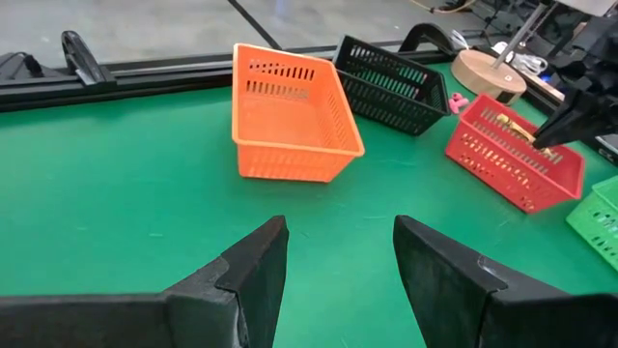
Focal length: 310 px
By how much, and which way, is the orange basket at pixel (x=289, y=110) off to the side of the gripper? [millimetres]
Left: 38 millimetres.
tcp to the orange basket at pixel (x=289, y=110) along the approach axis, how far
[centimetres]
28 centimetres.
